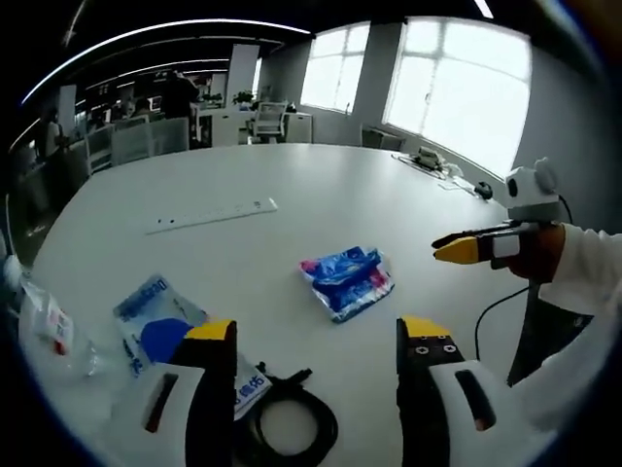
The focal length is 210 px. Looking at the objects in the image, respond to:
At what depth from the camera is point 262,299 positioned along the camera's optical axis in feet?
0.855

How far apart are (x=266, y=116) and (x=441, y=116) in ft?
8.038

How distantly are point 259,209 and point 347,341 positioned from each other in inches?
12.72

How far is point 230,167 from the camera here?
24.40 inches

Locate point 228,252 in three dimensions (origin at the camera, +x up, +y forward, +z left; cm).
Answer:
(-3.5, 31.9, 14.6)

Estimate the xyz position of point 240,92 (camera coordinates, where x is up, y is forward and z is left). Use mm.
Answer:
(2376, 2769, 1314)

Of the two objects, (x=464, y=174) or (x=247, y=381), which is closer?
(x=247, y=381)

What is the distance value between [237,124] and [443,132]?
2776 mm

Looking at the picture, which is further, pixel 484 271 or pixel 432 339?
pixel 484 271

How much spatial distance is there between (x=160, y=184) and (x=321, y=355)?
604 mm

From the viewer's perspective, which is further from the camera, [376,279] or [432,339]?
[376,279]

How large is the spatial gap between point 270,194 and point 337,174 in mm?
298

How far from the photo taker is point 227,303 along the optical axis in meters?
0.243

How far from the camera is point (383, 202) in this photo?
0.581 metres

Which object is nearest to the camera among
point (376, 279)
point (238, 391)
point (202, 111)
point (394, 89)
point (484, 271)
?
point (238, 391)

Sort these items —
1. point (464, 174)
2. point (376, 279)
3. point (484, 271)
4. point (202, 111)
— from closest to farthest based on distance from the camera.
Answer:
point (376, 279), point (484, 271), point (464, 174), point (202, 111)

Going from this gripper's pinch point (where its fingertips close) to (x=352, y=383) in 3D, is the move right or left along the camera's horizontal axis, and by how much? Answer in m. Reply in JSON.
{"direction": "right", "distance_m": 0.042}

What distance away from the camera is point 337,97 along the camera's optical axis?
2992mm

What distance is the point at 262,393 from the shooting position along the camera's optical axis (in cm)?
14.5

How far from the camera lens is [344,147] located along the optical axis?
1142 mm

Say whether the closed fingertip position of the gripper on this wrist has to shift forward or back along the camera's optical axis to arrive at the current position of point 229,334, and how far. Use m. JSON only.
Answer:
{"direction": "back", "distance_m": 0.037}

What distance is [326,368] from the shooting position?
0.642ft

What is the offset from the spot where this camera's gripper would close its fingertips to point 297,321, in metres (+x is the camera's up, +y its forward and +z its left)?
(-0.064, 0.119, 0.022)

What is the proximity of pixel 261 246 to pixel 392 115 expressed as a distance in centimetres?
272.8

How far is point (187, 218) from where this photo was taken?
368 mm

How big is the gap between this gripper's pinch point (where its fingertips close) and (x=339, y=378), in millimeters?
133

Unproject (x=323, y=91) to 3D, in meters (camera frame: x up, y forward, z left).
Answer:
(2.628, 3.240, -0.116)
